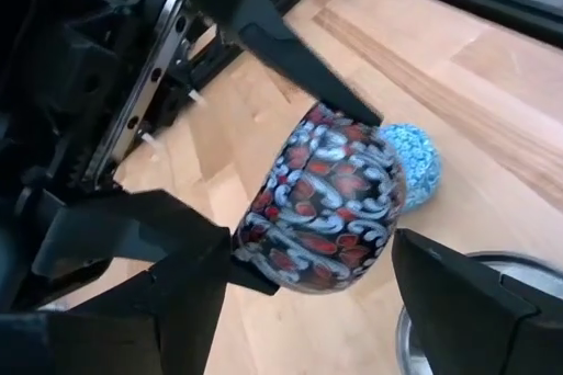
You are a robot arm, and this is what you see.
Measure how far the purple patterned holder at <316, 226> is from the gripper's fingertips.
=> about 0.7 cm
